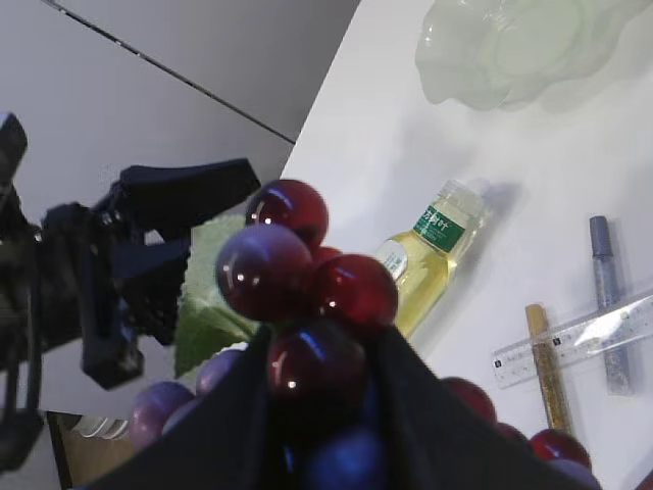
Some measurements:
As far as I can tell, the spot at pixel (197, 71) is one hundred ten centimetres from the camera.
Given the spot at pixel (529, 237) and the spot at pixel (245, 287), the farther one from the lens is the spot at pixel (529, 237).
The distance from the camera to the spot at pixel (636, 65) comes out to forty-two centimetres.
